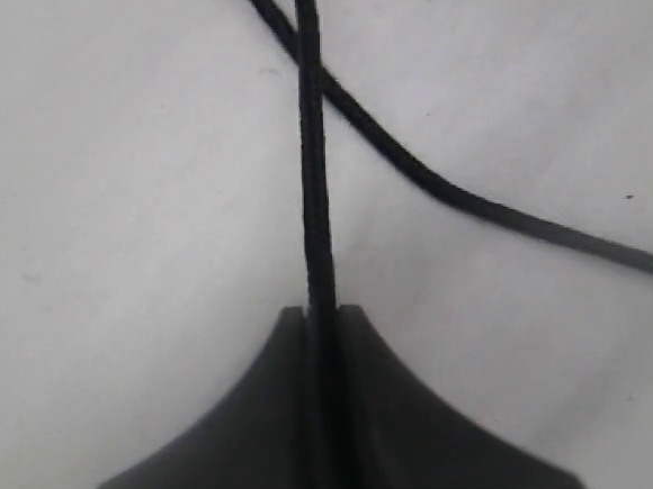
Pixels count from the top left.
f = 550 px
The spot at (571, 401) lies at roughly 189 mm from the camera.
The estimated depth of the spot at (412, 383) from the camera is 84 mm.
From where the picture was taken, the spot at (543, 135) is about 184 mm away.
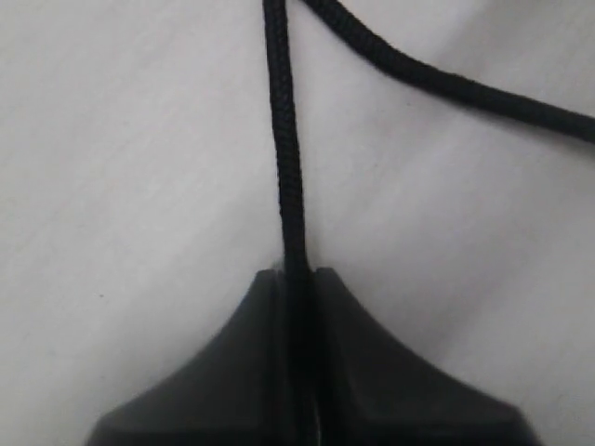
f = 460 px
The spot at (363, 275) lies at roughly 126 mm from the camera.
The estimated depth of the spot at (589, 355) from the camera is 119 mm.
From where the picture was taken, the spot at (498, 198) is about 125 mm away.
